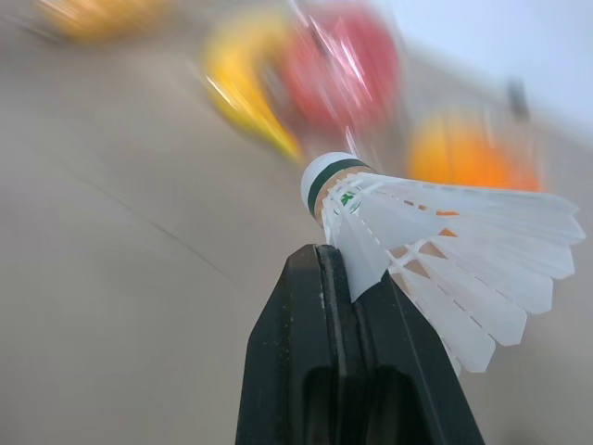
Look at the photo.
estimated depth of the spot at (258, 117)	227 millimetres.
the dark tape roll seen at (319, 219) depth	Not in frame.
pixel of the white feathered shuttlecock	(436, 250)
